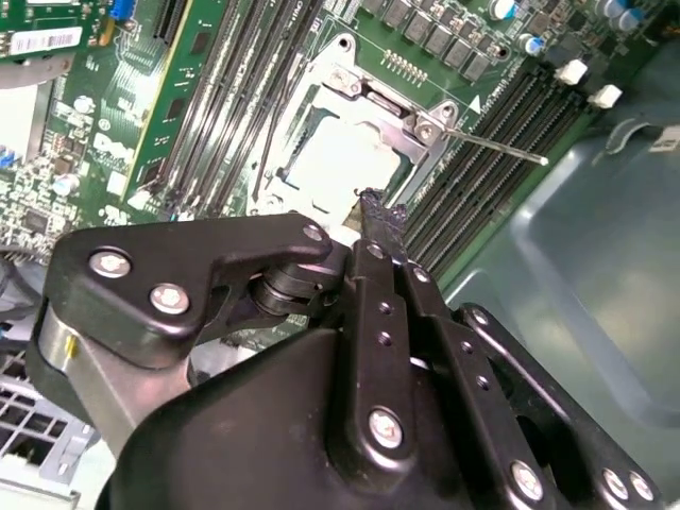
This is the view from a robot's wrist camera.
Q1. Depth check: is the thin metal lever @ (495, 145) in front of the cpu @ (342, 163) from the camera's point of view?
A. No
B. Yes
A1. B

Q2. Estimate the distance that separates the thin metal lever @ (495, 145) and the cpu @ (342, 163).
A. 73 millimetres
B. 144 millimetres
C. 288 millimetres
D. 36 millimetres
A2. A

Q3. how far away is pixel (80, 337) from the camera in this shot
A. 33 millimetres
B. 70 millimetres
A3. B

